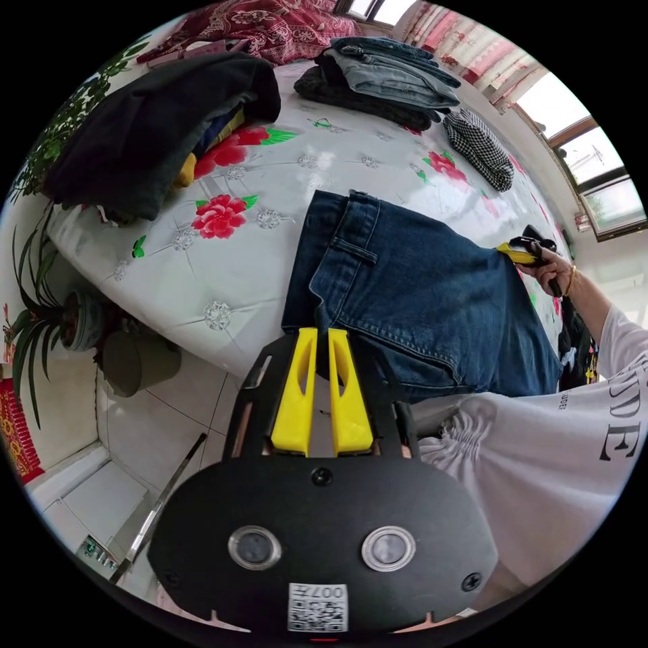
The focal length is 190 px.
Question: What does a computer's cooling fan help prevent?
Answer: Overheating

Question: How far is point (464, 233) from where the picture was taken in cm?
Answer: 34.8 cm

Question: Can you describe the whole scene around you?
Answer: I'm in a bright room with windows and patterned curtains, facing a white surface covered with a red flower print. Clothes are laid out on it, including a dark pile, a folded stack and a pair of blue jeans in front of my yellow jaws. There are green plants on the left, and a person in a light top with dark lettering is on the right.

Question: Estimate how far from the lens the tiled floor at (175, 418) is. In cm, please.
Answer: 100.6 cm

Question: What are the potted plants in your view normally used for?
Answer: They are normally kept to decorate a space and add greenery.

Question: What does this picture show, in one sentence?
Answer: A gripper with yellow jaws is at a pair of dark blue jeans on a floral-covered surface, while a person in a light top holds another yellow and black tool on the far side of the jeans.

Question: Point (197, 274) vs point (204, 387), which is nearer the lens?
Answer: point (197, 274)

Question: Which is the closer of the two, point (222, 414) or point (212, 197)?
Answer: point (212, 197)

